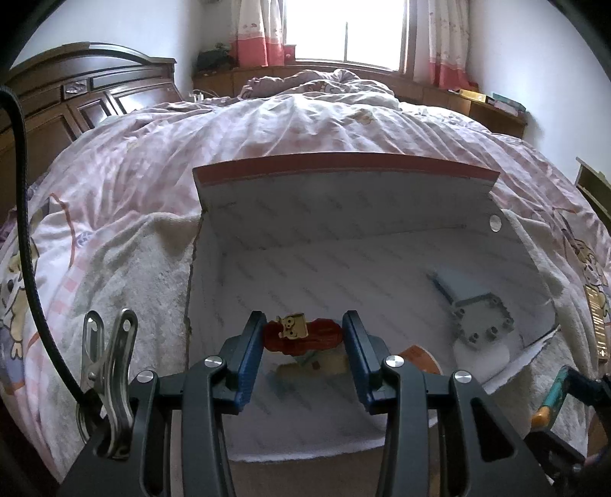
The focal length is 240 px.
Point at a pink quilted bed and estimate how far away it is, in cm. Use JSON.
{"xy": [306, 126], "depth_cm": 36.9}
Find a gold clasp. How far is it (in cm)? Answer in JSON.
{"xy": [302, 335], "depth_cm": 10.7}
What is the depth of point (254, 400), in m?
0.129
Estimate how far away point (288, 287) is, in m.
0.185
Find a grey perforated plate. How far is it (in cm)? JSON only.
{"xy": [479, 323], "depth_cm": 13.8}
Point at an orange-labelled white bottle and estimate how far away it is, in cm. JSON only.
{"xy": [420, 358], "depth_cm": 11.2}
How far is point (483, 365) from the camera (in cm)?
12.2
